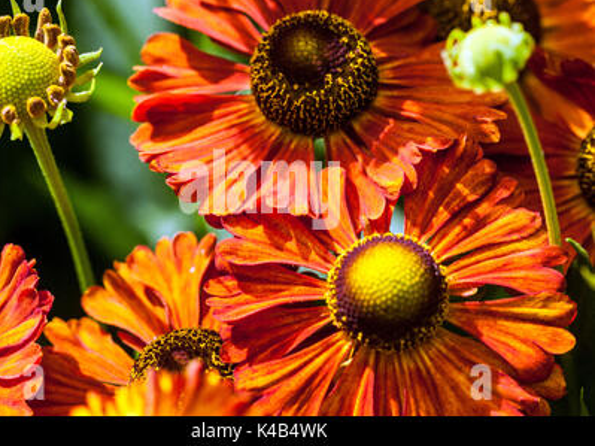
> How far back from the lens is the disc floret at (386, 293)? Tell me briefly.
It's 24.8 centimetres away.
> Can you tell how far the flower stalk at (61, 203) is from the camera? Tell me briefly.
It's 25.6 centimetres away.
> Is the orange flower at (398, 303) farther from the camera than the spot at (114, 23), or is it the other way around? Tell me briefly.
The spot at (114, 23), I'd say.
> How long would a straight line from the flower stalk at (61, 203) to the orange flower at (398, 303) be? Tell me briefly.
The distance is about 5.8 centimetres.
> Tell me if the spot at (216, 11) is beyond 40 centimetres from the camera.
no
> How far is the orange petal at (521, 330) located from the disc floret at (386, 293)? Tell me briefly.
approx 2.2 centimetres
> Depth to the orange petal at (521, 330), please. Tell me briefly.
Maybe 24.2 centimetres.
